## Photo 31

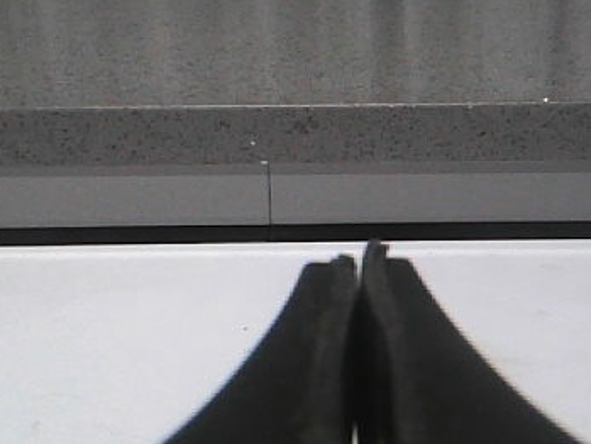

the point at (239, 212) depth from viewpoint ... 56 centimeters
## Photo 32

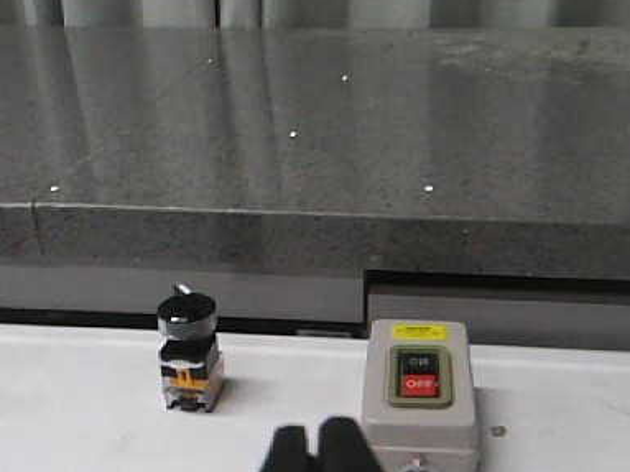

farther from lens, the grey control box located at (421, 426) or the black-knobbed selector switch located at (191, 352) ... The black-knobbed selector switch
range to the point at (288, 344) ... 55 centimeters
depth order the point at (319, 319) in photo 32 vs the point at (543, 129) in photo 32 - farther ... The point at (543, 129) in photo 32
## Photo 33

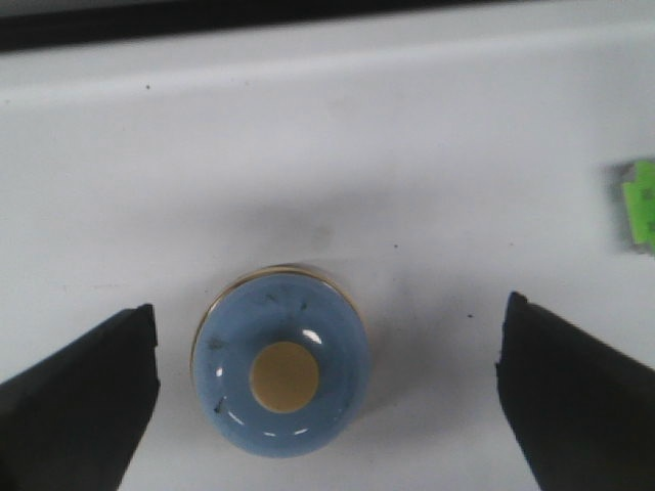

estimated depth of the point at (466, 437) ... 19 centimeters
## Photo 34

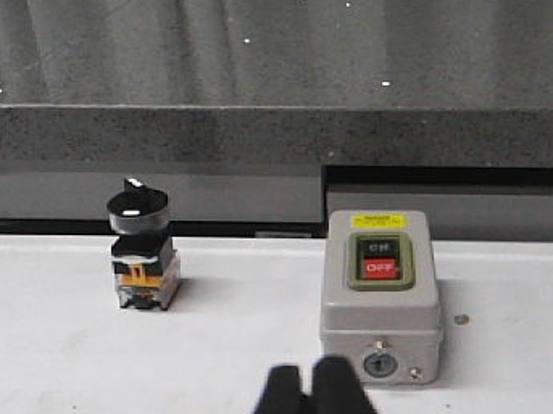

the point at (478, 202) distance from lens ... 51 centimeters
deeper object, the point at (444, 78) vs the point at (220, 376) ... The point at (444, 78)
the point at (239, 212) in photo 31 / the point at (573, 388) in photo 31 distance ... 24 centimeters
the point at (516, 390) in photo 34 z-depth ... 39 centimeters
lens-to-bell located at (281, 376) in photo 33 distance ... 15 centimeters
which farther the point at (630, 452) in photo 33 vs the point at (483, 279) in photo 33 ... The point at (483, 279) in photo 33
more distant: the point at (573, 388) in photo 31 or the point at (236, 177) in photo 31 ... The point at (236, 177) in photo 31
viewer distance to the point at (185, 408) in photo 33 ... 18 centimeters
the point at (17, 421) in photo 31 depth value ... 41 centimeters
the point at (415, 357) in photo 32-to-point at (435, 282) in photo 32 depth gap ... 10 centimeters
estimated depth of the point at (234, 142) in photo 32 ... 65 centimeters
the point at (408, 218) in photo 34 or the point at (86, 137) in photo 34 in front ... The point at (408, 218) in photo 34
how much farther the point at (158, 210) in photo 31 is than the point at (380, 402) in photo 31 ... 46 centimeters
